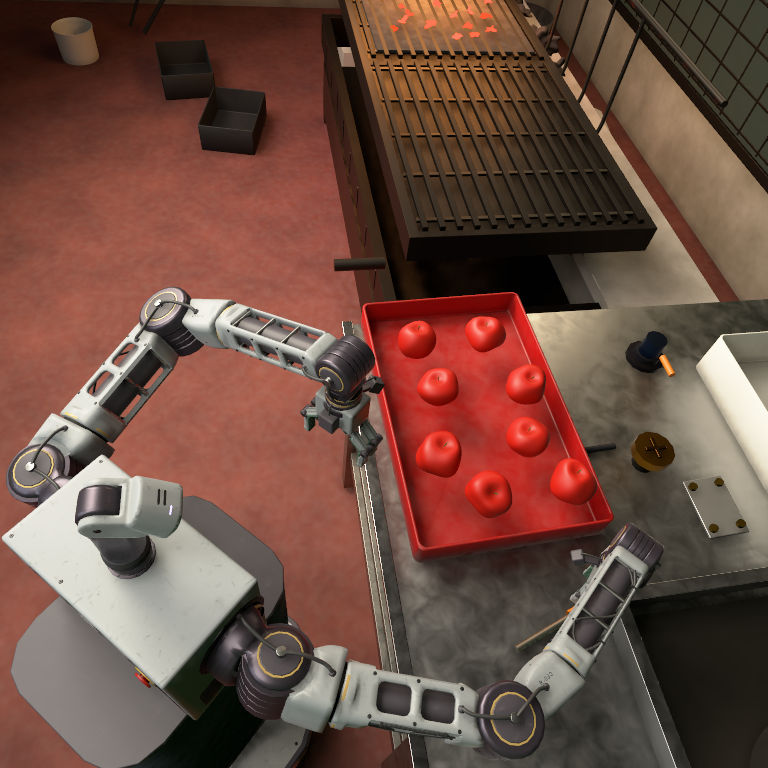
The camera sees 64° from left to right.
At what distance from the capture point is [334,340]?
3.253ft

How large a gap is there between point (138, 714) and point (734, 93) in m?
3.54

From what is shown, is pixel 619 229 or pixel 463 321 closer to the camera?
pixel 463 321

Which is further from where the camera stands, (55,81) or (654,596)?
(55,81)

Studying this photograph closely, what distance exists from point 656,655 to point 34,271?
302.4cm

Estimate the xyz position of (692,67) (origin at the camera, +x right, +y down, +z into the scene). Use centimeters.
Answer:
(94.5, -97.0, 186.9)

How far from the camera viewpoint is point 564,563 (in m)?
1.38

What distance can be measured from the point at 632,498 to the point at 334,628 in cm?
113.9

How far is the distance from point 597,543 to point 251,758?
1089 millimetres

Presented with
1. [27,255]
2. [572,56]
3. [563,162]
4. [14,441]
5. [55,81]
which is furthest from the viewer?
[572,56]

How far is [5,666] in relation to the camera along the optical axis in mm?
1948

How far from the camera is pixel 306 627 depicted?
2.10 m

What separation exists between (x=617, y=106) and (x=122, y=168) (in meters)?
3.30

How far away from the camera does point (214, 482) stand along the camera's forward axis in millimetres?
2386

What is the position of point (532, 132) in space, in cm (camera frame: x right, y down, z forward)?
(56.2, -95.2, 230.9)

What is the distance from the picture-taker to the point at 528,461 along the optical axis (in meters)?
1.52

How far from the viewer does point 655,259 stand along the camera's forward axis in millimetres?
2399

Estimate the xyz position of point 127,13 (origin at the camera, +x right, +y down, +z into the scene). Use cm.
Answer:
(-190.9, -275.7, 453.8)

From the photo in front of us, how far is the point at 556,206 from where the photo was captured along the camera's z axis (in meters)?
2.05

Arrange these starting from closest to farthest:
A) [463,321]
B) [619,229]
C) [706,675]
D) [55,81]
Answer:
1. [706,675]
2. [463,321]
3. [619,229]
4. [55,81]

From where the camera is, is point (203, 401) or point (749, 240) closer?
point (203, 401)

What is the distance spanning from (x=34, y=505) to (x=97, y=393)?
0.694ft

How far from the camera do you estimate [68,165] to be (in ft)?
11.29
